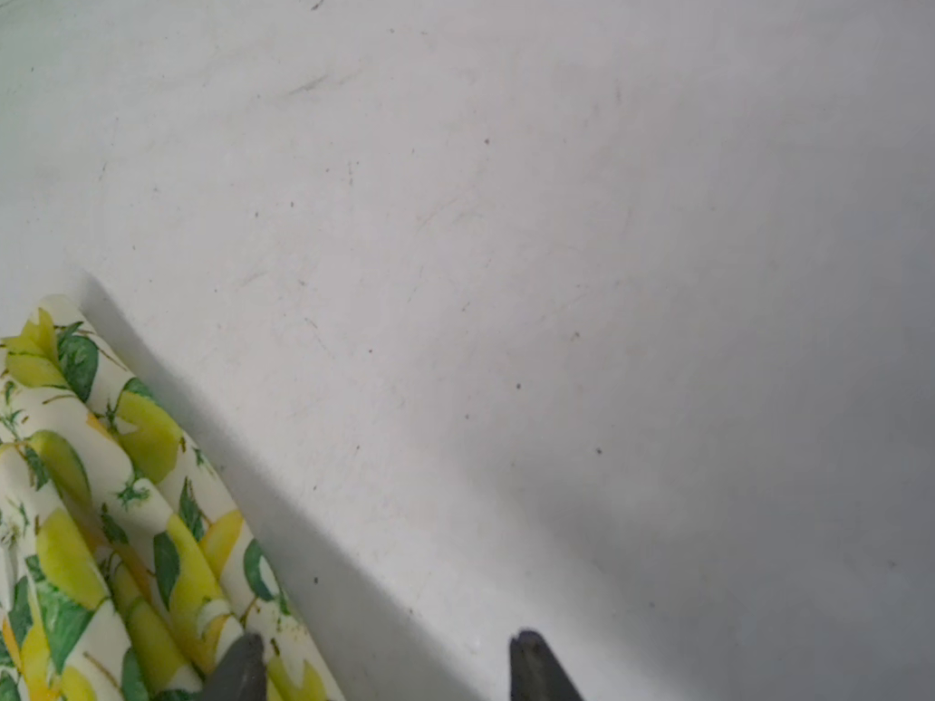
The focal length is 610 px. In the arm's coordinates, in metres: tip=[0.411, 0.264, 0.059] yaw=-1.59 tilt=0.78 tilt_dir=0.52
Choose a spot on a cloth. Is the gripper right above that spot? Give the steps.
Cloth: pixel (97, 574)
Where the gripper would land: (468, 596)
Error right in the image ≈ -0.079 m
Error up in the image ≈ 0.002 m
Image right, in the arm's axes = (cos(yaw), sin(yaw)) = (cos(-1.59), sin(-1.59)) = (-0.019, -1.000)
Image up, in the arm's axes = (-sin(yaw), cos(yaw)) = (1.000, -0.019)
Move = error right × image right + error up × image up = -0.079 × (-0.019, -1.000) + 0.002 × (1.000, -0.019) = (0.004, 0.079) m
Goal = tip + move = (0.411, 0.264) + (0.004, 0.079) = (0.415, 0.343) m
Distance to move = √(0.004² + 0.079²) = 0.079 m
Lined up (within 0.02 m)? 0.079 ≥ 0.02, so no
